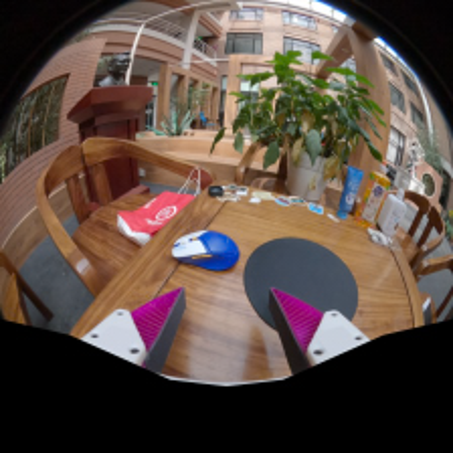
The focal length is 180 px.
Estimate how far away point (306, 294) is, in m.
0.237
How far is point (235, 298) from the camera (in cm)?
23.2
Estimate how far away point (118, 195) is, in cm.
134.5
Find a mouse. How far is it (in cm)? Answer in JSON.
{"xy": [211, 251], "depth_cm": 26.0}
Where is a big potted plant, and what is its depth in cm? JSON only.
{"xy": [312, 134], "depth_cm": 60.2}
